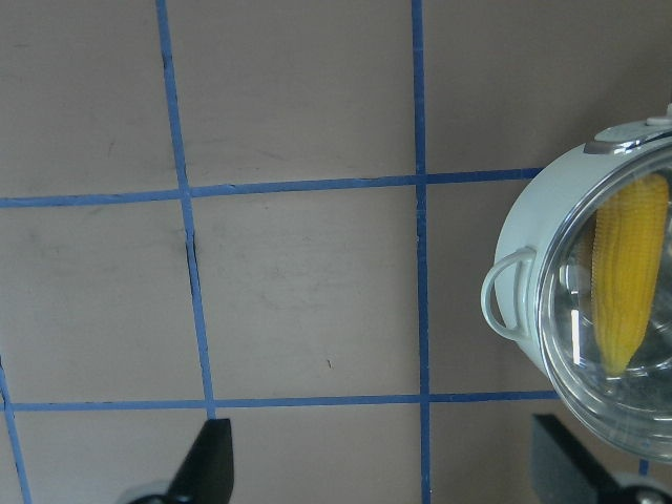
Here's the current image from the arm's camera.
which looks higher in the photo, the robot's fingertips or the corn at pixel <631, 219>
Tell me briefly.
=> In the photo, the corn at pixel <631, 219> appears higher than the robot's fingertips.
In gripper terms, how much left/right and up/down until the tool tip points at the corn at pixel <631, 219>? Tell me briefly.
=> Translate 0.222 m right and 0.060 m up.
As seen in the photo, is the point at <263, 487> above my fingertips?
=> No.
